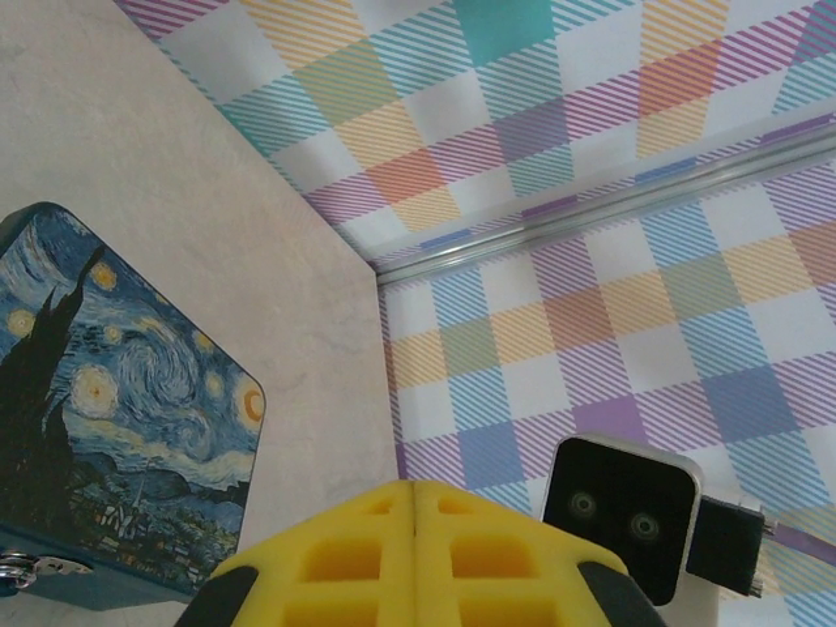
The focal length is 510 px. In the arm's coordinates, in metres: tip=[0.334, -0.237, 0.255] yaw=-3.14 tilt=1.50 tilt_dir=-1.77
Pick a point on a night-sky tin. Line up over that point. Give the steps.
Night-sky tin: at (105, 392)
Spot straight below the gripper: left of the picture
Error right in the picture: about 0.026 m
Error up in the picture: about 0.105 m
Picture right, in the arm's axes = (cos(yaw), sin(yaw)) = (cos(-3.14), sin(-3.14)) = (-1.000, -0.002)
Picture up, in the arm's axes = (-sin(yaw), cos(yaw)) = (0.002, -1.000)
Move = error right * picture right + error up * picture up = 0.026 * (-1.000, -0.002) + 0.105 * (0.002, -1.000) = (-0.026, -0.105) m
New position = tip + move = (0.334, -0.237) + (-0.026, -0.105) = (0.308, -0.342) m
Distance to move = sqrt((-0.026)^2 + (-0.105)^2) = 0.108 m
Lined up already (within 0.02 m)? 0.108 >= 0.02, so no
